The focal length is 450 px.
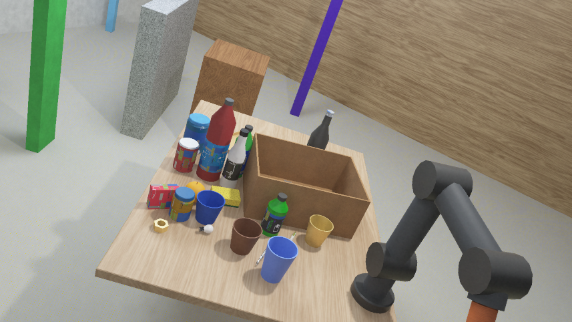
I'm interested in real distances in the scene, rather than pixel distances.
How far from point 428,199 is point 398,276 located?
278 millimetres

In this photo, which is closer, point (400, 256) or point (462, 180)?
point (462, 180)

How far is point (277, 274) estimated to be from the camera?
1.274 meters

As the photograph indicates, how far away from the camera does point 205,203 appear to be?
4.763 feet

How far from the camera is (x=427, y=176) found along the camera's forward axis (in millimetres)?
1139

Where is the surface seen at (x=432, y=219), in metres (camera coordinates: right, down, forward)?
(0.384, 0.153, 1.185)

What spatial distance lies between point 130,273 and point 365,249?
804 millimetres

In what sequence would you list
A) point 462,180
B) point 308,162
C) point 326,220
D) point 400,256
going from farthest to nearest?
point 308,162 > point 326,220 > point 400,256 > point 462,180

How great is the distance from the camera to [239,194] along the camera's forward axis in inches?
61.37

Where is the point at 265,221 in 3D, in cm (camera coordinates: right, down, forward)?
(-6.7, 19.5, 145.6)

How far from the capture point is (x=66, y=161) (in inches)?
98.13

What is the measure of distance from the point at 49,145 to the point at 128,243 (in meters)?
1.634

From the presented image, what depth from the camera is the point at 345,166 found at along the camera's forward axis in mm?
1802

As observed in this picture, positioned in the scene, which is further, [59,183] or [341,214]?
[59,183]

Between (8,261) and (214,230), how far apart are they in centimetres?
102.4

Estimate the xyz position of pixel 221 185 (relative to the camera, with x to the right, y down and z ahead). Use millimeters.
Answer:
(-231, 88, 1621)

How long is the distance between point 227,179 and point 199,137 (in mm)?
222

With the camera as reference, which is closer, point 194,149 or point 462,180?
point 462,180

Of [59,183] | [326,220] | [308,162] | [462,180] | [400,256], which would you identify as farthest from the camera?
[59,183]

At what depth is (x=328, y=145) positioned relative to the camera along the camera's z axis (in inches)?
87.32

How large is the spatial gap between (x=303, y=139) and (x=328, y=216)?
0.703 metres

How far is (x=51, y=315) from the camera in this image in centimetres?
169.9

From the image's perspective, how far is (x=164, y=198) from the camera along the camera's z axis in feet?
4.570
